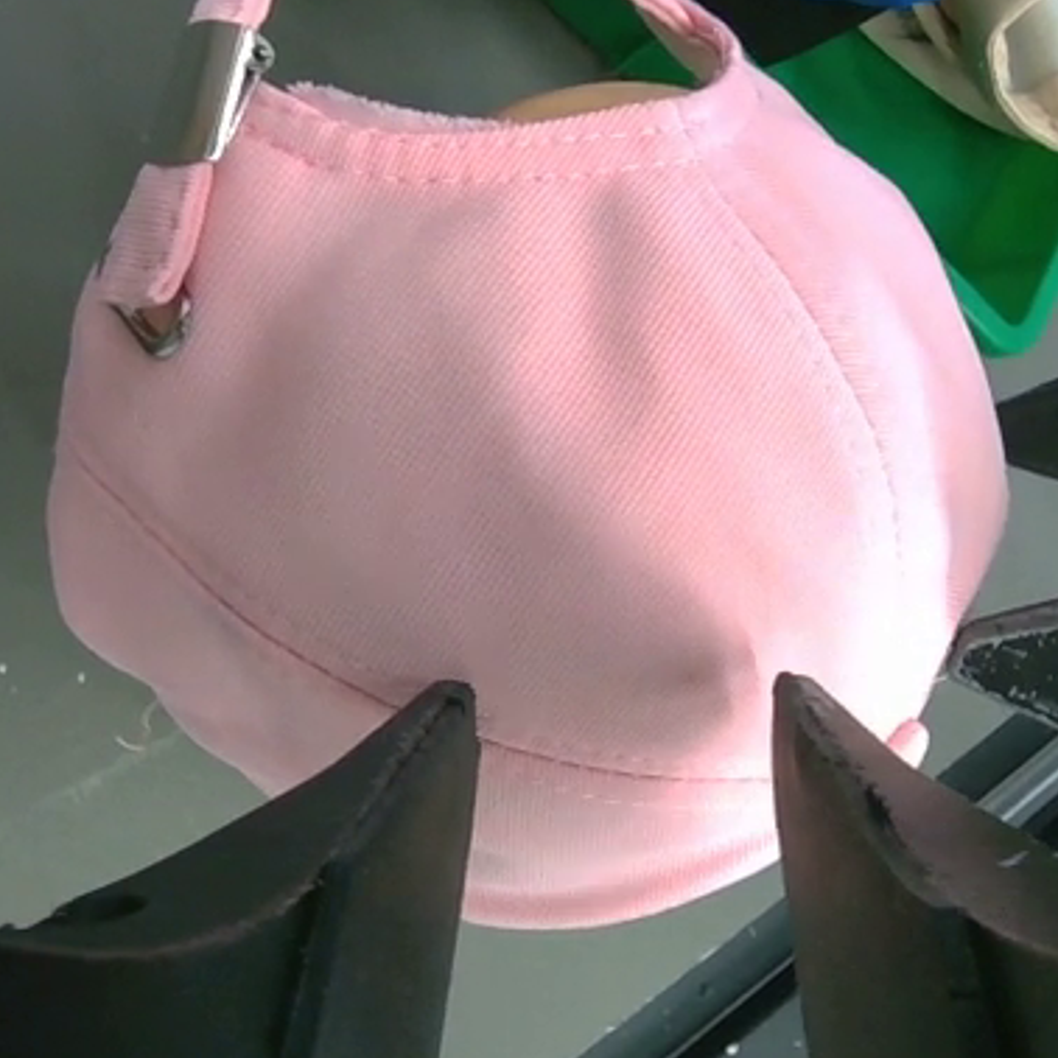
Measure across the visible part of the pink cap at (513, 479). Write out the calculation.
Physical size ≈ 14.0 cm
Edges: (240, 768), (834, 143)
Size in pixels = √((834 − 240)² + (768 − 143)²) = 862 px
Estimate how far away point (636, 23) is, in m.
0.367
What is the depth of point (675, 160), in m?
0.154
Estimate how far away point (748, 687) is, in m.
0.158
